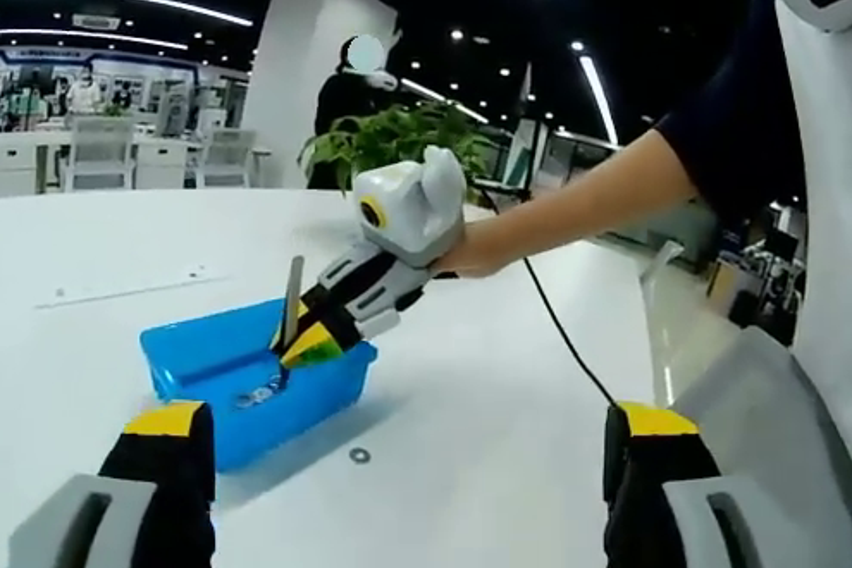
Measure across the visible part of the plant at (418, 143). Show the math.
True size ≈ 40.9 cm
Endpoints: (301, 150), (488, 140)
Apparent size = √((488 − 301)² + (150 − 140)²) = 187 px
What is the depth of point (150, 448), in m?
0.063
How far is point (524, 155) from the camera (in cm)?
206.6
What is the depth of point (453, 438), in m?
0.278
